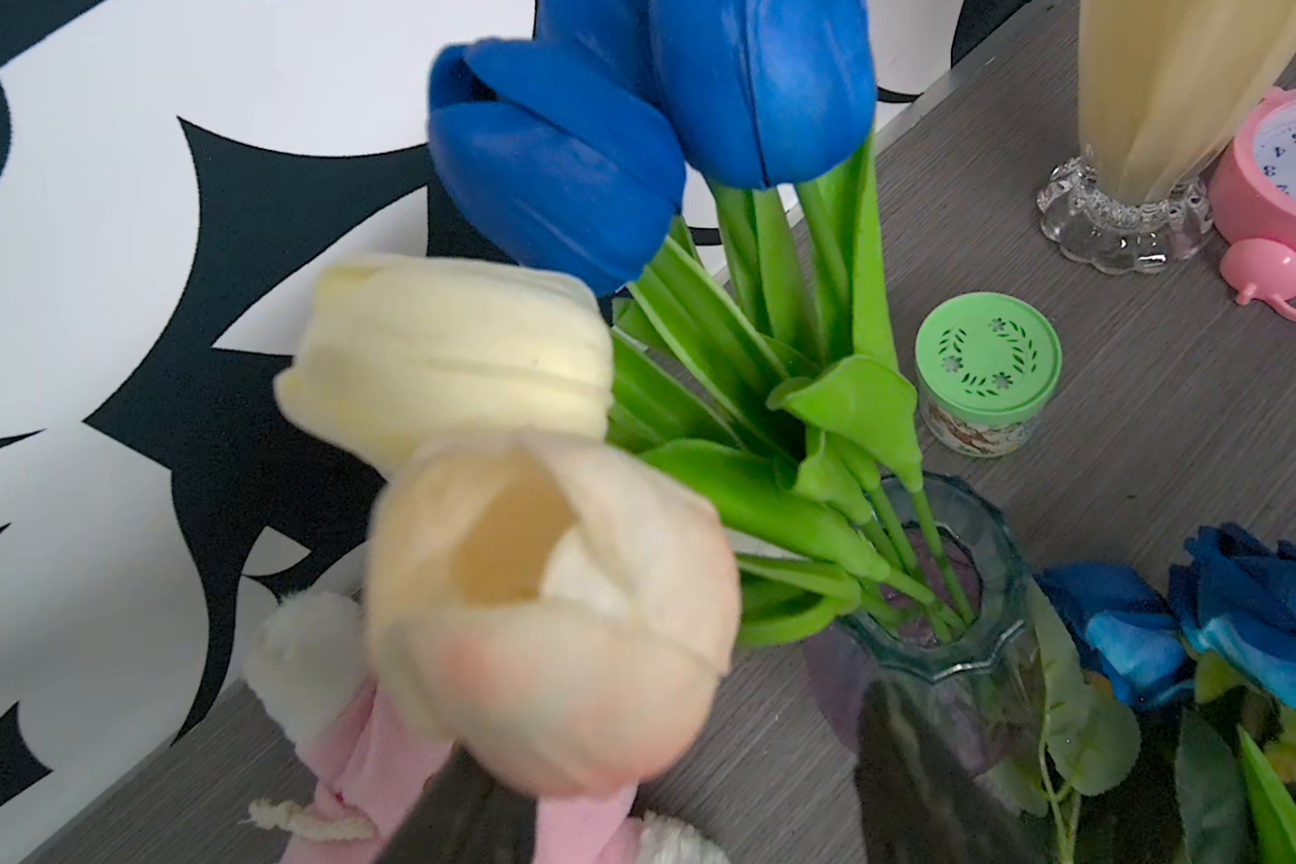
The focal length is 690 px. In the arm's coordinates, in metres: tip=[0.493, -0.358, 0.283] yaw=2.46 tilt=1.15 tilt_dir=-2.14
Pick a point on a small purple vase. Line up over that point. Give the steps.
Small purple vase: at (987, 559)
Spot straight below the gripper: (688, 722)
Offset right in the image: about 0.063 m
Offset up in the image: about 0.059 m
Image right, in the arm's axes = (cos(yaw), sin(yaw)) = (cos(2.46), sin(2.46)) = (-0.777, 0.630)
Image up, in the arm's axes = (-sin(yaw), cos(yaw)) = (-0.630, -0.777)
Move = offset right * image right + offset up * image up = 0.063 * (-0.777, 0.630) + 0.059 * (-0.630, -0.777) = (-0.086, -0.006) m
New position = tip + move = (0.493, -0.358) + (-0.086, -0.006) = (0.407, -0.364) m
Distance to move = sqrt((-0.086)^2 + (-0.006)^2) = 0.086 m
Lined up to begin with (within 0.02 m)? 0.086 >= 0.02, so no
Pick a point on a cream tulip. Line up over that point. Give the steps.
Cream tulip: at (439, 345)
Spot straight below the gripper: (688, 722)
Offset right in the image: about -0.021 m
Offset up in the image: about 0.034 m
Image right, in the arm's axes = (cos(yaw), sin(yaw)) = (cos(2.46), sin(2.46)) = (-0.777, 0.630)
Image up, in the arm's axes = (-sin(yaw), cos(yaw)) = (-0.630, -0.777)
Move = offset right * image right + offset up * image up = -0.021 * (-0.777, 0.630) + 0.034 * (-0.630, -0.777) = (-0.005, -0.040) m
New position = tip + move = (0.493, -0.358) + (-0.005, -0.040) = (0.488, -0.398) m
Distance to move = sqrt((-0.005)^2 + (-0.040)^2) = 0.040 m
Lined up to begin with (within 0.02 m)? 0.040 >= 0.02, so no
